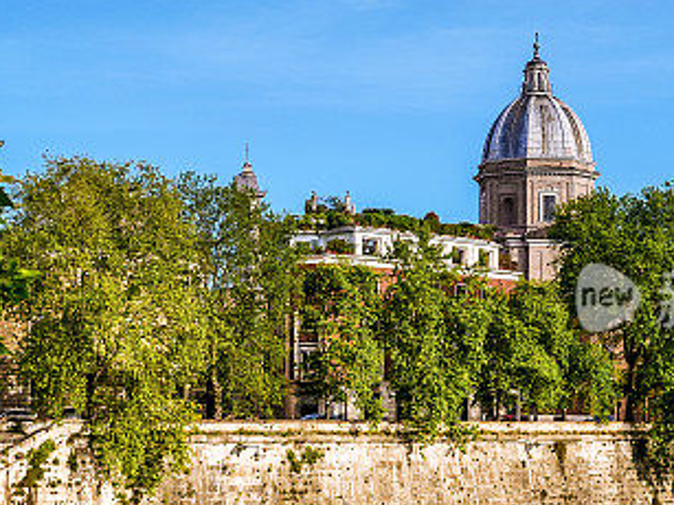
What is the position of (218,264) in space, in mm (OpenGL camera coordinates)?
(-3801, -387, -51506)

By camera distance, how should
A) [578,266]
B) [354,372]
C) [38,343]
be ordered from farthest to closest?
[578,266], [354,372], [38,343]

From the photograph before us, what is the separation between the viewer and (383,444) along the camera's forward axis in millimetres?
42053

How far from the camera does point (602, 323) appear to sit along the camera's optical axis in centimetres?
5128

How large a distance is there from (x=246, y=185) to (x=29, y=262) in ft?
134

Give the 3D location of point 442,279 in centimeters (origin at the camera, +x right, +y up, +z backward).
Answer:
(300, -80, -4674)

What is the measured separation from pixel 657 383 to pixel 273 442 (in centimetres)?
1442

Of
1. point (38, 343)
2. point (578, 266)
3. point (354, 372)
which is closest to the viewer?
point (38, 343)

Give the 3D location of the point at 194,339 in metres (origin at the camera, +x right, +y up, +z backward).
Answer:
(-3.36, -2.05, -37.81)

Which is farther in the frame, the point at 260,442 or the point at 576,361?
the point at 576,361

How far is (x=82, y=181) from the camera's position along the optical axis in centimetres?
4243

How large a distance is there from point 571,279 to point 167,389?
62.4 feet

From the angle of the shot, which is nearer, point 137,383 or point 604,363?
point 137,383

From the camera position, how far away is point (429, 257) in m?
46.7

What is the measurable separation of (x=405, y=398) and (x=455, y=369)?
1643mm

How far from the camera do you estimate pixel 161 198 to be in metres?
43.8

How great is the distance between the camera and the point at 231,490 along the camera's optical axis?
3916 cm

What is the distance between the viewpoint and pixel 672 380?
48.8 m

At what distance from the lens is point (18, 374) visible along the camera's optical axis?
3690cm

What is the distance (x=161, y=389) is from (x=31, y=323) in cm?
356

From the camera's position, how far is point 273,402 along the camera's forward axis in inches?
1939

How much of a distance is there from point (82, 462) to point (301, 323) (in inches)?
641

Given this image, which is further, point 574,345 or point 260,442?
point 574,345
